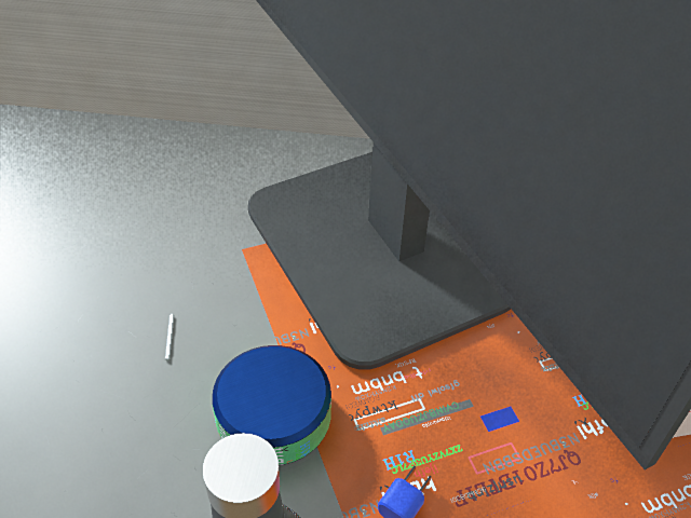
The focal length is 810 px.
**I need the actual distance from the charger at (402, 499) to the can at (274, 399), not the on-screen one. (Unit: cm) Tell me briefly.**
Around 11.1 centimeters, point to point.

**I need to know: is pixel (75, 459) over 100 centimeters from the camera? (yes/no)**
No.

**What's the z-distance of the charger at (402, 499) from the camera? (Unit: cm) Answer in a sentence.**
I'd estimate 54.0 centimeters.

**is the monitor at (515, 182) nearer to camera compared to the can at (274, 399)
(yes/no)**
Yes.

